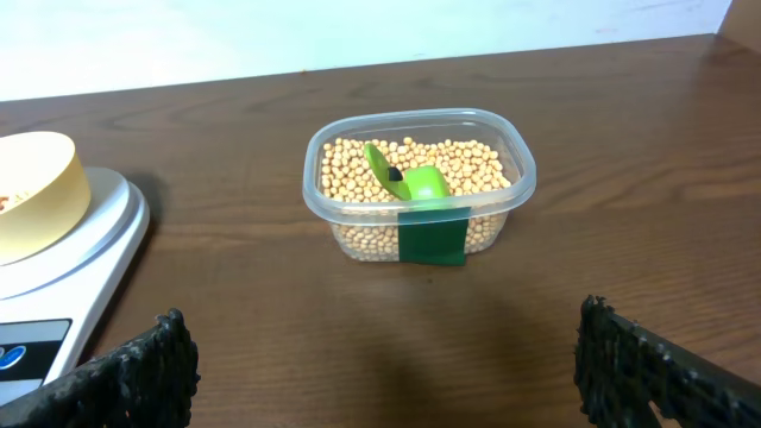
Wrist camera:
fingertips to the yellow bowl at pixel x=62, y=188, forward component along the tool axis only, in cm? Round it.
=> 18 cm
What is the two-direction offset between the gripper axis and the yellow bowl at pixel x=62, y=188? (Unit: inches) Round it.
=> Left 9 in; down 1 in
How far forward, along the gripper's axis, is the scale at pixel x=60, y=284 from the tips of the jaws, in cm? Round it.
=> 15 cm
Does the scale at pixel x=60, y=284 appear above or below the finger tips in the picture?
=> Above
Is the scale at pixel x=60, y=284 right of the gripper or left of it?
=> Left
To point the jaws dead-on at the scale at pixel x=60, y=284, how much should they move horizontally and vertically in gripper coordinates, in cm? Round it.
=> Left 23 cm; down 9 cm
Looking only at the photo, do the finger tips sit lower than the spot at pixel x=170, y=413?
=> No
